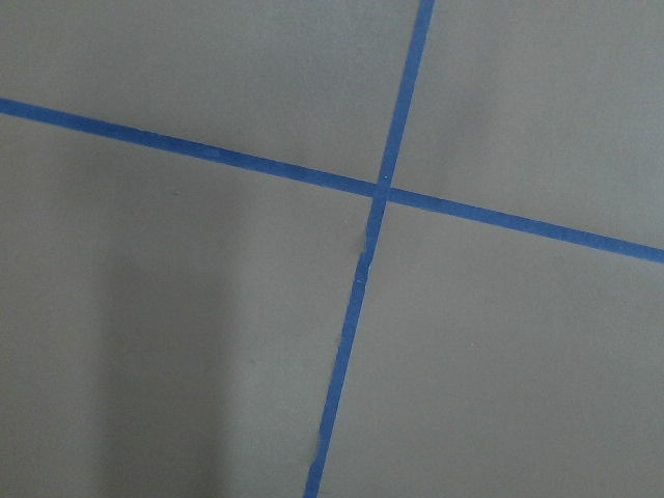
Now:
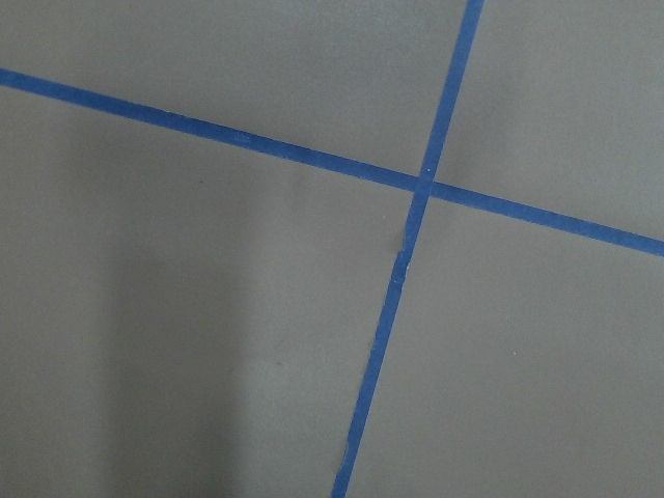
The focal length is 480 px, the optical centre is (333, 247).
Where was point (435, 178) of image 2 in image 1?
[391, 185]
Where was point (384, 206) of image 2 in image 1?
[345, 212]
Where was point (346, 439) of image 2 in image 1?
[318, 431]
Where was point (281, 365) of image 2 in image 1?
[255, 363]
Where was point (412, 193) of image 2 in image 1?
[371, 199]
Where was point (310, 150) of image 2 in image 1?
[275, 162]
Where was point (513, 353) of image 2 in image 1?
[471, 345]
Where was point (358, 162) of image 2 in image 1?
[320, 171]
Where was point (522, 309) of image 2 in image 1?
[477, 303]
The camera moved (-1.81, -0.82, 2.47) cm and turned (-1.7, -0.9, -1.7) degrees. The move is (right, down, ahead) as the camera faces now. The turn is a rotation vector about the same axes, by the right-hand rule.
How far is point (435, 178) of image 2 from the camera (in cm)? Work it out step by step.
Same point in image 1: (391, 185)
Lens distortion: small
Corrected for the turn = (391, 185) rotated by (1.7, 0.9, 1.7) degrees = (401, 172)
Parallax in x = 401 − 435 = -34 px
Pixels from centre = 401 − 333 = 68 px
Depth = (focal length × move right − pixels from centre × move ahead) / parallax = (480 × (-1.81) − 68 × 2.47) / (-34) = (-868.8 − 167.96) / (-34) = -1036.76 / (-34) = 30.5 cm
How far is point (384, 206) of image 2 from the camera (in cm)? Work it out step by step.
Same point in image 1: (345, 212)
Lens distortion: small
Corrected for the turn = (345, 212) rotated by (1.7, 0.9, 1.7) degrees = (354, 198)
Parallax in x = 354 − 384 = -30 px
Pixels from centre = 354 − 333 = 21 px
Depth = (focal length × move right − pixels from centre × move ahead) / parallax = (480 × (-1.81) − 21 × 2.47) / (-30) = (-868.8 − 51.87) / (-30) = -920.67 / (-30) = 30.7 cm
